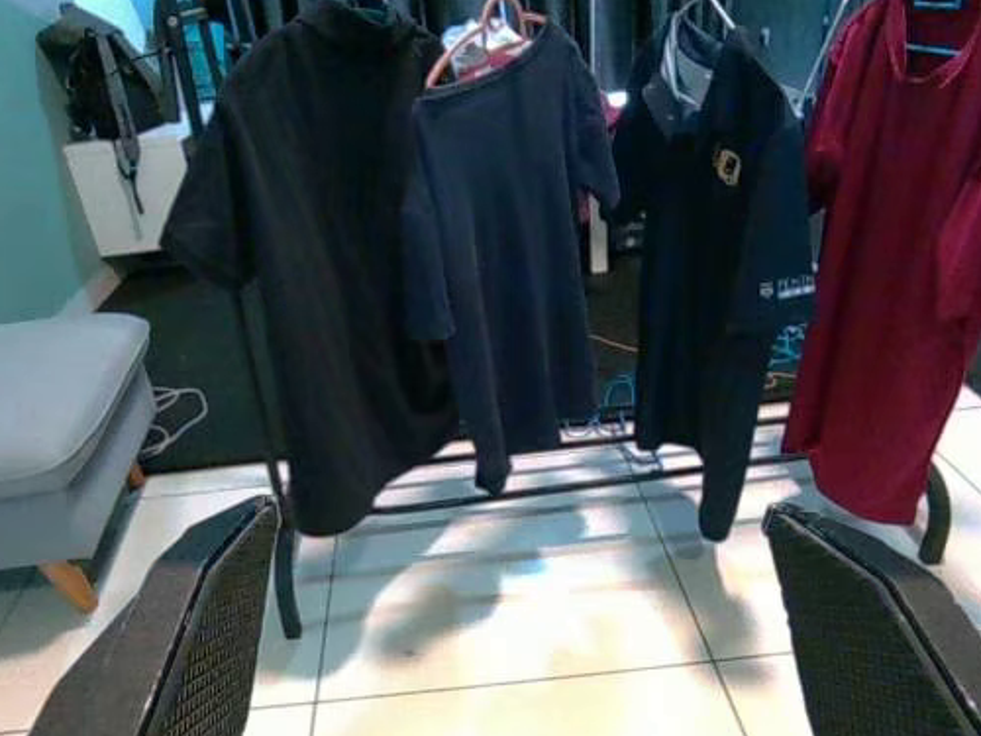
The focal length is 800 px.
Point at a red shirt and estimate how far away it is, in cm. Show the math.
Pixel: (929, 163)
Edge pixels: (898, 520), (944, 10)
Apparent size = sqrt((944 - 898)^2 + (520 - 10)^2) = 512 px
Actual size: about 59.8 cm
Depth = focal length * actual size / apparent size = 800 * 59.8 / 512 = 93.4 cm
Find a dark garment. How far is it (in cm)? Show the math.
Pixel: (511, 140)
Edge pixels: (481, 486), (526, 49)
Apparent size = sqrt((526 - 481)^2 + (486 - 49)^2) = 439 px
Actual size: about 49.5 cm
Depth = focal length * actual size / apparent size = 800 * 49.5 / 439 = 90.2 cm
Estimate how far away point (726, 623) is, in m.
1.039
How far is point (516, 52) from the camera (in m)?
0.839
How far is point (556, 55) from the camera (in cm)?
87.3
